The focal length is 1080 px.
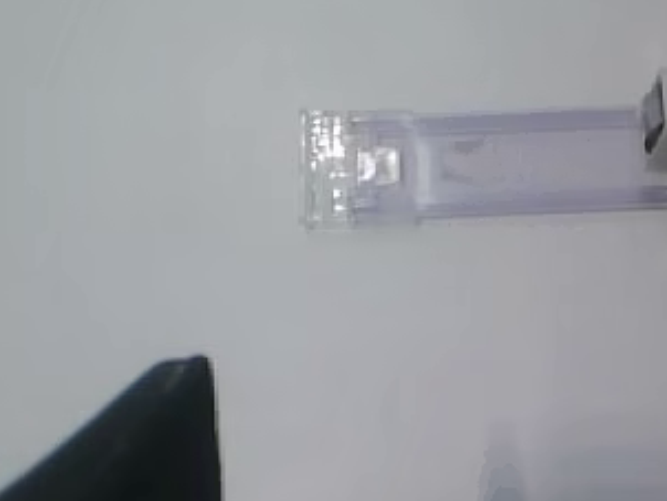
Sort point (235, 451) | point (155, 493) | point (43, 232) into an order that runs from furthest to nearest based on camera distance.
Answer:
point (43, 232)
point (235, 451)
point (155, 493)

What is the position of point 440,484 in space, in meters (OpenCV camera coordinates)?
(0.031, 0.066, 0.313)

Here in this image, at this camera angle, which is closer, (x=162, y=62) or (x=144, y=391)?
(x=144, y=391)

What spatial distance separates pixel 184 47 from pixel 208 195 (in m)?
0.054

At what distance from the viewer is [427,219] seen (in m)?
0.336

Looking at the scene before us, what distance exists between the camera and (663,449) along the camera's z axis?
30.8 cm

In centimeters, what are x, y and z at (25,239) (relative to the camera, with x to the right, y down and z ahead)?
(-9.5, -0.4, 35.1)

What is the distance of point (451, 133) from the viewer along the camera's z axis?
1.124 ft

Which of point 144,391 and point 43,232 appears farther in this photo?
point 43,232

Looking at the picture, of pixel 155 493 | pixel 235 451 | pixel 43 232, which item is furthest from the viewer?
pixel 43 232

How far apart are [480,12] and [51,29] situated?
0.144 meters

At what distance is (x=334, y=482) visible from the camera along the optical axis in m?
0.318

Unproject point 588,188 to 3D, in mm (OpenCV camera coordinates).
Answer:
(79, -19, 331)

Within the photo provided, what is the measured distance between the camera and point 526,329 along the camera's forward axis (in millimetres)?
322

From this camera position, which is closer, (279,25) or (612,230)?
(612,230)

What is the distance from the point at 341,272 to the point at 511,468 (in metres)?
0.077

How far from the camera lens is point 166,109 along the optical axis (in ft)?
1.175

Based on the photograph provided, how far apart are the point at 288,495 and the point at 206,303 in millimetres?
62

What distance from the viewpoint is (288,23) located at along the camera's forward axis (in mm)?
362

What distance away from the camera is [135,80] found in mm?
362

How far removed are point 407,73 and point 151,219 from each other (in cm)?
9.4

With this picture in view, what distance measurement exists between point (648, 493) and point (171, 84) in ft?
0.642

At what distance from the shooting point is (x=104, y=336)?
339 millimetres
